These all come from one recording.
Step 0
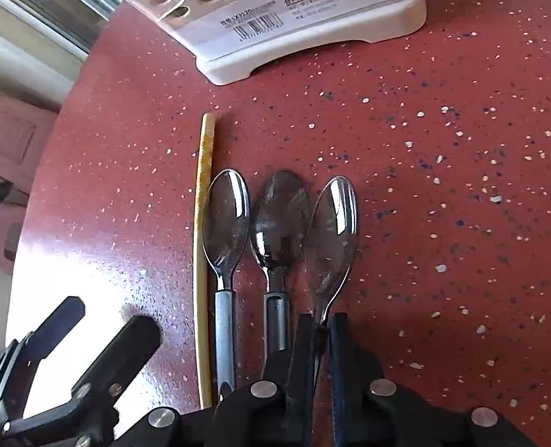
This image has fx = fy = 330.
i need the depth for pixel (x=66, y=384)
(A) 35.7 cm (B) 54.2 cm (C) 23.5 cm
C
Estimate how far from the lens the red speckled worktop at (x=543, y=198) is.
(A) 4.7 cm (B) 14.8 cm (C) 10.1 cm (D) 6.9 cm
C
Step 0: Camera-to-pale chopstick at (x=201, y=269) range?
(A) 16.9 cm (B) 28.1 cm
A
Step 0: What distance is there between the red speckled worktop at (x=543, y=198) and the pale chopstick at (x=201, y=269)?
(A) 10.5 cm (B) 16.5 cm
B
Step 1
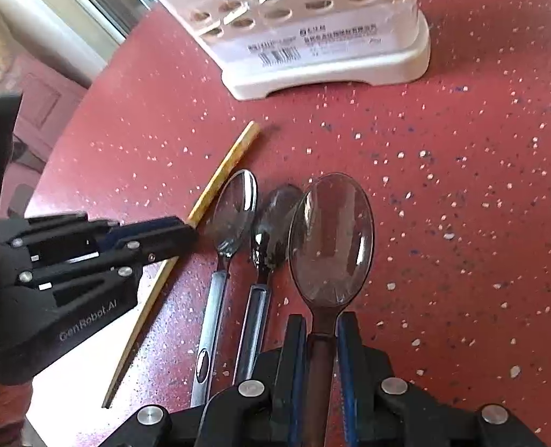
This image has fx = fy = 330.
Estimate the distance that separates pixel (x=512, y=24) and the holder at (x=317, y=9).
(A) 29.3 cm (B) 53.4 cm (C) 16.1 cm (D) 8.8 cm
C
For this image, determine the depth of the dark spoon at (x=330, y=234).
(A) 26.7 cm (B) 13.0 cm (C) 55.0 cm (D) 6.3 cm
B
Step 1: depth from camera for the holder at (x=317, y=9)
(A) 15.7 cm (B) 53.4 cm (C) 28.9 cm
A
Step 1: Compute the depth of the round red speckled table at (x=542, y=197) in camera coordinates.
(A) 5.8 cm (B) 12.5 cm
B
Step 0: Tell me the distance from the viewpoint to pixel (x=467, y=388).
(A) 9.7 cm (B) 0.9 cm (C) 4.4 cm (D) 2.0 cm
A
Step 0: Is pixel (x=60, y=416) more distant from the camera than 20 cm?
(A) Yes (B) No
B
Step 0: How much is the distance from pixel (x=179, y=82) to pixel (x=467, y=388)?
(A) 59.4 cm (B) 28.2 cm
B
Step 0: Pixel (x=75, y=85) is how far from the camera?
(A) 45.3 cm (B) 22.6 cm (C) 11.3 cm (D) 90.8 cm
A
